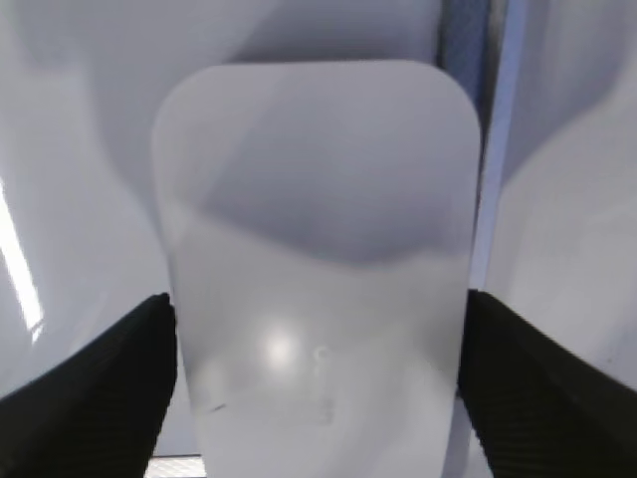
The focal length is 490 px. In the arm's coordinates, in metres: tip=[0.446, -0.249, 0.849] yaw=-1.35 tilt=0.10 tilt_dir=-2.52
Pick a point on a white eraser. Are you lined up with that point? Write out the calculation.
White eraser: pixel (318, 229)
Where the gripper would land: (316, 323)
Error right in the image ~ 0.000 m
Error up in the image ~ 0.032 m
Image right, in the arm's axes = (cos(yaw), sin(yaw)) = (cos(-1.35), sin(-1.35)) = (0.219, -0.976)
Image up, in the arm's axes = (-sin(yaw), cos(yaw)) = (0.976, 0.219)
Move = error right * image right + error up * image up = 0.000 * (0.219, -0.976) + 0.032 * (0.976, 0.219) = (0.031, 0.007) m
Goal = tip + move = (0.446, -0.249) + (0.031, 0.007) = (0.477, -0.242) m
Distance to move = sqrt(0.031**2 + 0.007**2) = 0.032 m
Lined up (within 0.02 m)? 0.032 >= 0.02, so no
